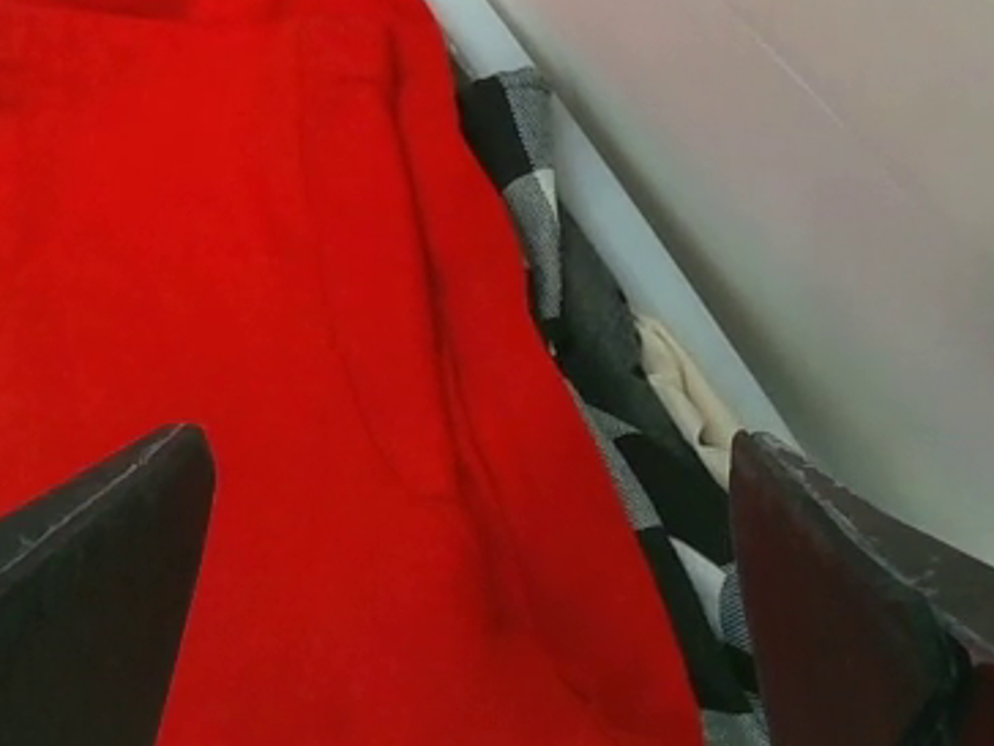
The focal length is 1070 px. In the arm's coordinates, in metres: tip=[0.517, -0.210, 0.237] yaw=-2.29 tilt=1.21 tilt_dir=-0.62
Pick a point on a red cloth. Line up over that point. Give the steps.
Red cloth: pixel (91, 203)
Where the gripper would land: (579, 522)
Gap right in the picture ≈ -0.151 m
Gap up in the picture ≈ 0.101 m
Picture right, in the arm's axes = (cos(yaw), sin(yaw)) = (cos(-2.29), sin(-2.29)) = (-0.659, -0.752)
Picture up, in the arm's axes = (-sin(yaw), cos(yaw)) = (0.752, -0.659)
Move = gap right * picture right + gap up * picture up = -0.151 * (-0.659, -0.752) + 0.101 * (0.752, -0.659) = (0.175, 0.047) m
Target = tip + move = (0.517, -0.210) + (0.175, 0.047) = (0.692, -0.163) m
Length of the move = sqrt(0.175^2 + 0.047^2) = 0.181 m
Lined up before moving (within 0.02 m)? 0.181 >= 0.02, so no
